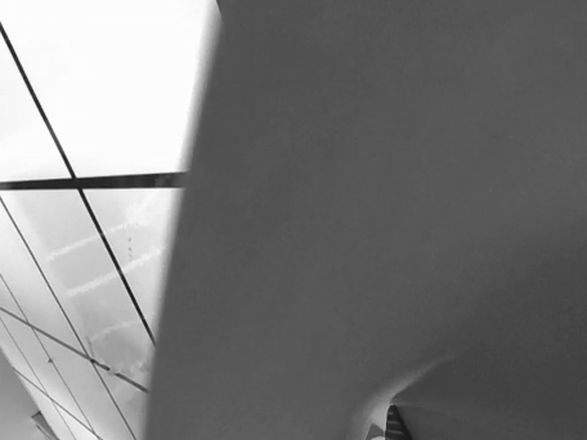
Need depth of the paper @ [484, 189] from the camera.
0.064 m

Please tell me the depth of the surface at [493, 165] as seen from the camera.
0.062 m

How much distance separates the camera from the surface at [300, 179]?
0.076 m

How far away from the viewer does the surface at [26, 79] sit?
0.157 m

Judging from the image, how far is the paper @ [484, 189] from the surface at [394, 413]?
0.046 m

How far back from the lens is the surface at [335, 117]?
0.071 m

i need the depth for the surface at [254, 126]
0.077 m

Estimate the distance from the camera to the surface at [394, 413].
0.088 m

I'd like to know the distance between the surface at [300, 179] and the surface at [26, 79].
0.120 m

